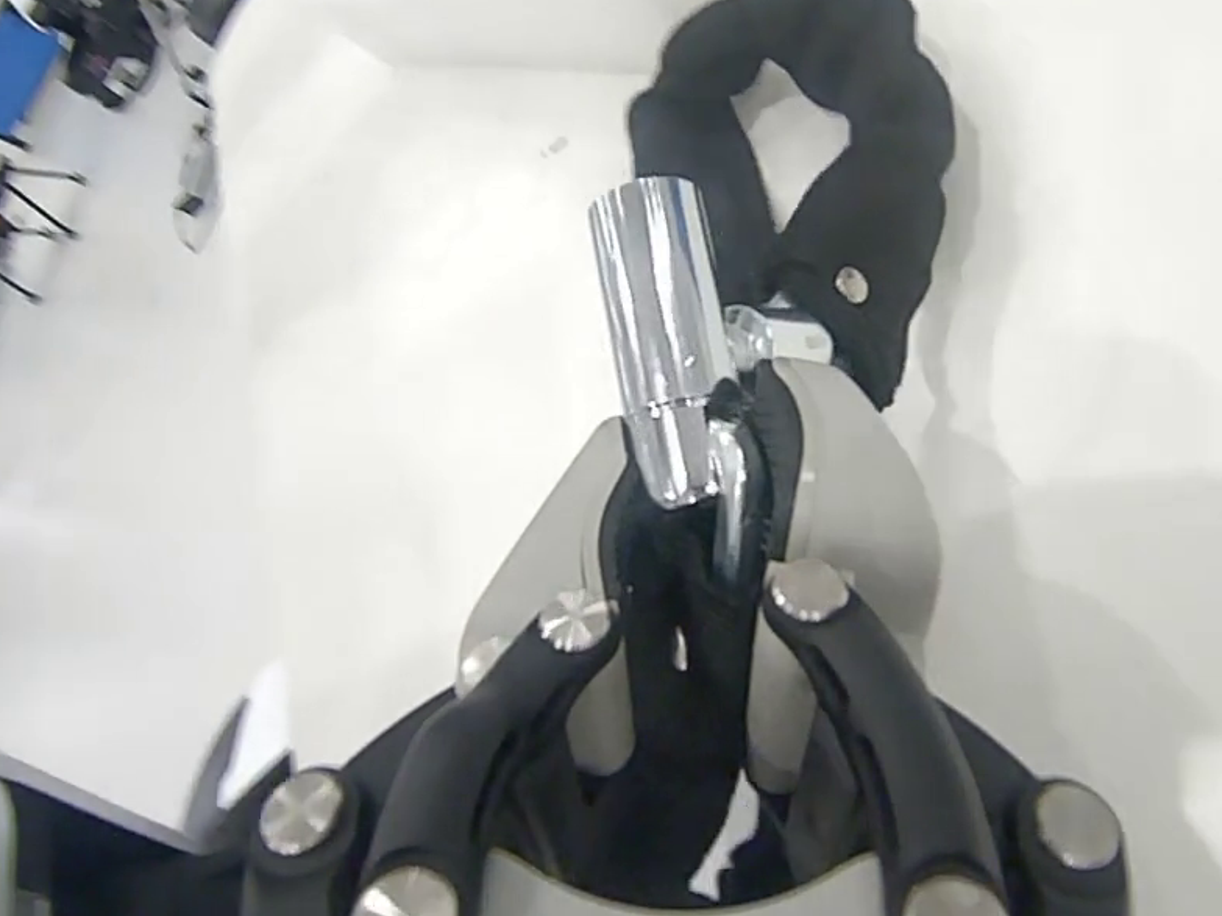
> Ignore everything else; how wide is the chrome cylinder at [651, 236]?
Roughly 1.7 centimeters.
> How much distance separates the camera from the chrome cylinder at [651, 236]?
I'd estimate 11.2 centimeters.
